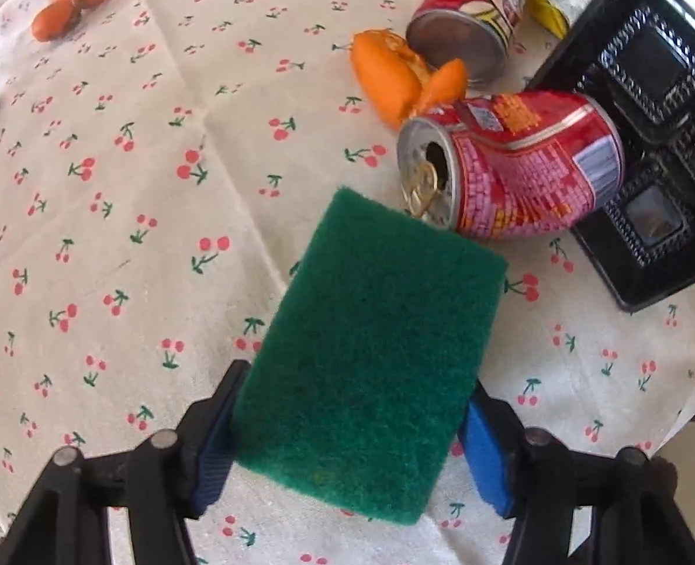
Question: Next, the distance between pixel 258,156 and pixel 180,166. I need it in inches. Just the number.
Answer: 1.4

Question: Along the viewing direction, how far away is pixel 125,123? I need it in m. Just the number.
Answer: 0.145

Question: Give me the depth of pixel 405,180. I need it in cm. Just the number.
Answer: 13.4

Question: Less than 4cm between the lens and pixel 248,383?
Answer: no

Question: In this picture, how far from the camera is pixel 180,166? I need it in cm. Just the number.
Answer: 14.1

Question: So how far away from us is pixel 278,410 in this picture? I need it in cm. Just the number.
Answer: 8.7

